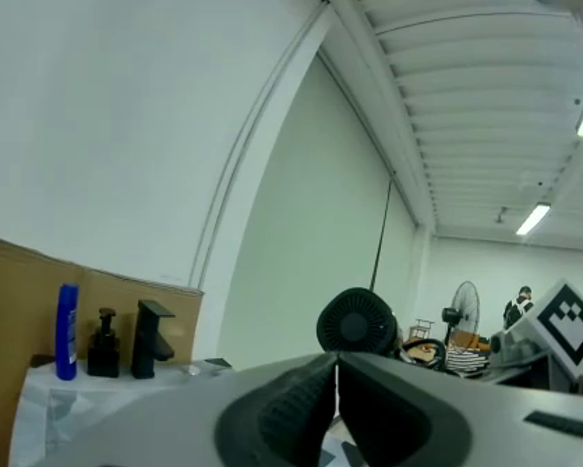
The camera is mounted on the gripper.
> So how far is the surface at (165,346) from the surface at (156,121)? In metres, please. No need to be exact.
0.54
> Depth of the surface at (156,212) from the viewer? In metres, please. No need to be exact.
0.53
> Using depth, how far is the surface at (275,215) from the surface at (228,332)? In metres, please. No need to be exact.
0.60
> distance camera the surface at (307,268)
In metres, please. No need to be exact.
1.27
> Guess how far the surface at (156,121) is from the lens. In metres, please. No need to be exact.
0.51
